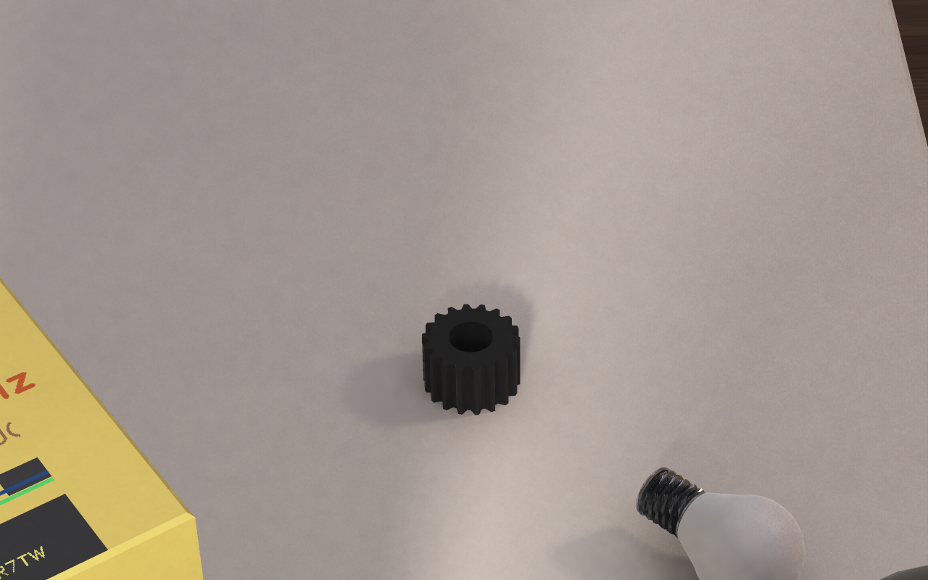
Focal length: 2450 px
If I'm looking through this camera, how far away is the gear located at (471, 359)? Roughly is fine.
Depth: 650 mm.
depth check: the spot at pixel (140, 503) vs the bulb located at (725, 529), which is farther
The bulb located at (725, 529), I'd say.
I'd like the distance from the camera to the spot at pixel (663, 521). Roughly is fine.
I'd say 611 mm.
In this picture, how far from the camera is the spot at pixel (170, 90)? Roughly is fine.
The spot at pixel (170, 90) sits about 768 mm away.
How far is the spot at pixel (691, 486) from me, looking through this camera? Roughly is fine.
About 611 mm.
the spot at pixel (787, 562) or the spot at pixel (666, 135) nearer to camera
The spot at pixel (787, 562), by the look of it.
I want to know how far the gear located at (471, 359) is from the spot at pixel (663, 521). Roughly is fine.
Somewhere around 73 mm.
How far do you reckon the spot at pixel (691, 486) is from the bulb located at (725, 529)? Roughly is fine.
Straight line: 23 mm.
